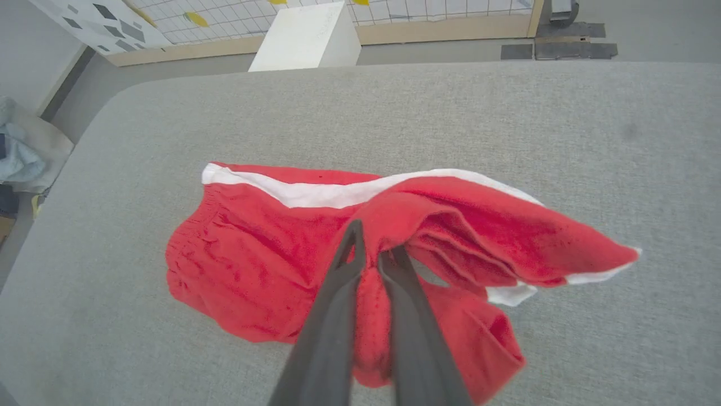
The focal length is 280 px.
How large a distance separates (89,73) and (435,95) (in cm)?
211.7

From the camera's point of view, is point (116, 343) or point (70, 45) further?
point (70, 45)

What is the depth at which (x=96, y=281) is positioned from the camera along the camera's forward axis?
0.312 meters

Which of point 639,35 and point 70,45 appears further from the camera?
point 70,45

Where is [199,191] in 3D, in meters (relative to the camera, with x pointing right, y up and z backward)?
(-0.178, 0.011, -0.306)

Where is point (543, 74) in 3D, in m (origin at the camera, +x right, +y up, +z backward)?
(0.169, 0.118, -0.254)

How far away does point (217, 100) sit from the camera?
14.91 inches

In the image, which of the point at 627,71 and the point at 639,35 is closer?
the point at 627,71

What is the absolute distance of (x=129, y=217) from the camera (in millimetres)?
329

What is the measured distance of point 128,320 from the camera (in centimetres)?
27.6

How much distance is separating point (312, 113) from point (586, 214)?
263 mm

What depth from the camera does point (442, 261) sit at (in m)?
0.141

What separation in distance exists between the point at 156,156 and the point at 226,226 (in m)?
0.229

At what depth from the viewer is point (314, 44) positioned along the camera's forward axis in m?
0.708

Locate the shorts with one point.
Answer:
(254, 248)

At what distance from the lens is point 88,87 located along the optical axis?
4.741 feet

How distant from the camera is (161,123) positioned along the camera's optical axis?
39.4 centimetres

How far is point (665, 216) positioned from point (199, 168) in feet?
1.373
